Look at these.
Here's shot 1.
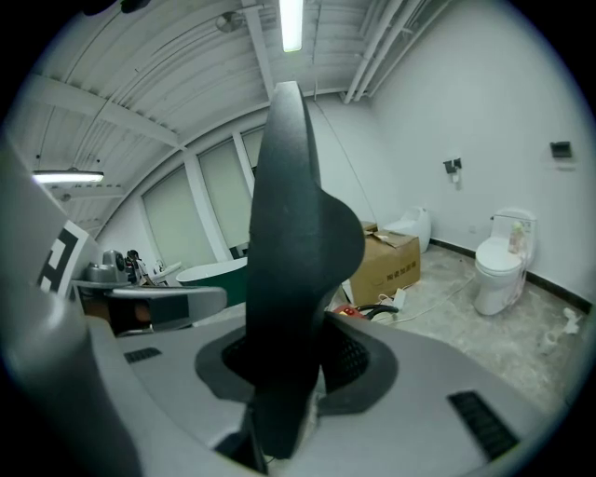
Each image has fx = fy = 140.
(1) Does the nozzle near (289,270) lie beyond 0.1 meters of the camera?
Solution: No
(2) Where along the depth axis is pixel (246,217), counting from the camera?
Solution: 2.20 meters
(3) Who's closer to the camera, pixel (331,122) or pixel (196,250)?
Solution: Pixel (331,122)
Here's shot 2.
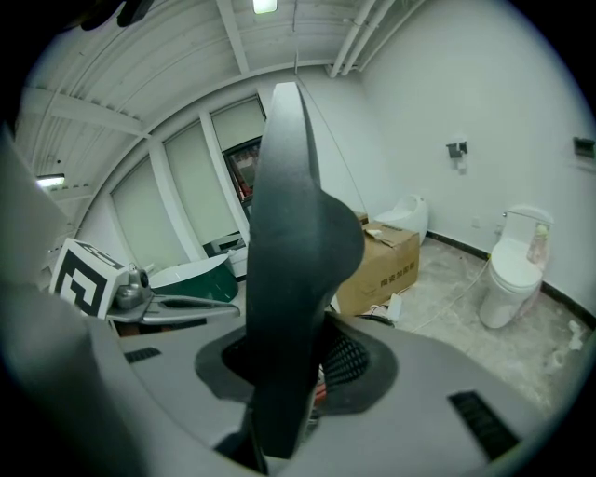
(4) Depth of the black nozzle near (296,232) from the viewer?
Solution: 0.06 meters
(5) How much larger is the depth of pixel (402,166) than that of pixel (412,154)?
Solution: 0.21 meters
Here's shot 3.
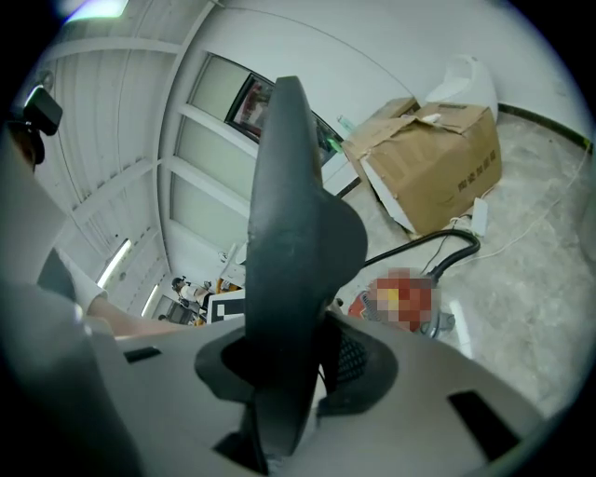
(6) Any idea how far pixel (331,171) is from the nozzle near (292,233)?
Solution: 1.82 meters
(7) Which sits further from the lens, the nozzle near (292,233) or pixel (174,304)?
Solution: Pixel (174,304)
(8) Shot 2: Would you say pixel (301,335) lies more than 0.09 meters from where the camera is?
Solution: No
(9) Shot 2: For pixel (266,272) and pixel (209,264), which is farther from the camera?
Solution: Pixel (209,264)
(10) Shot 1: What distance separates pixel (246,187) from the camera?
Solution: 2.10 meters
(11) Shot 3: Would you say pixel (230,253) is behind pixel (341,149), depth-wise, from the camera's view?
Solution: Yes
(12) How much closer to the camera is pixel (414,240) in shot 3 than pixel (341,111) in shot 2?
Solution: 0.71 meters
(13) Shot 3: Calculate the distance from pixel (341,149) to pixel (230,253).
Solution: 2.67 meters
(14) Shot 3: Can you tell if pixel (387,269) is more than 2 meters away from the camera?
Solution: No
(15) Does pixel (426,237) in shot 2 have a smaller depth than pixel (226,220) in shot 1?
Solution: Yes
